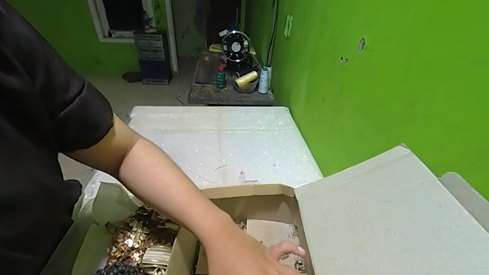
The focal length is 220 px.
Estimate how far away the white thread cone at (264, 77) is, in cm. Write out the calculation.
Endpoints: (267, 64), (263, 94)
Actual size ≈ 14.0 cm
Size in pixels = √((267 - 263)² + (94 - 64)²) = 30 px
Depth = focal length · actual size / size in pixels = 220 · 14.0 / 30 = 102.7 cm
